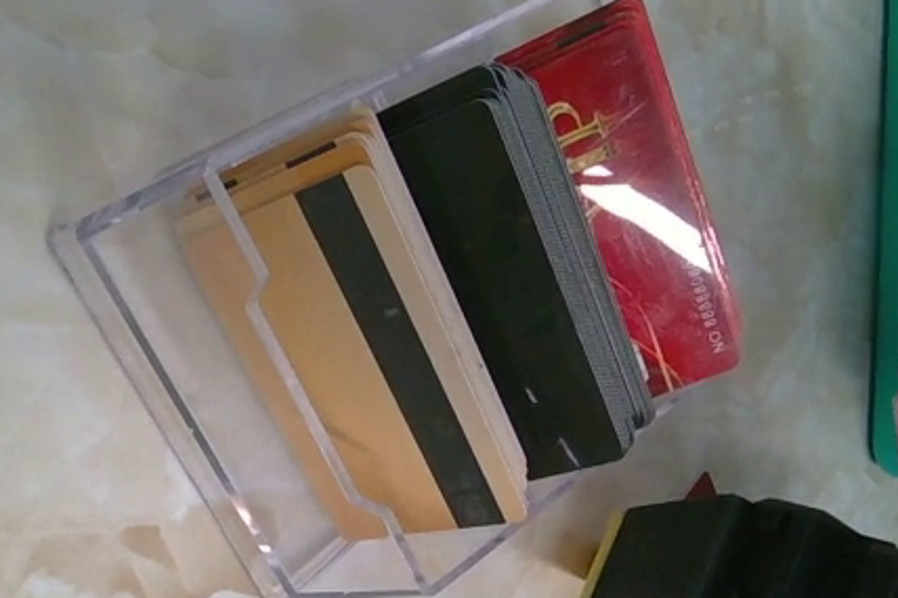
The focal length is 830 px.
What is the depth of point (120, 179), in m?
0.186
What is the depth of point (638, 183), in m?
0.190
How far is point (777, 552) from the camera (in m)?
0.218
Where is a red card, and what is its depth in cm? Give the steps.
Location: (601, 72)
Edge pixels: (568, 23), (726, 370)
Apparent size = √((726 − 568)² + (370 − 23)²) = 381 px
Real size ≈ 9.1 cm
Distance = focal length × real size ÷ apparent size = 830 × 9.1 ÷ 381 = 19.8 cm
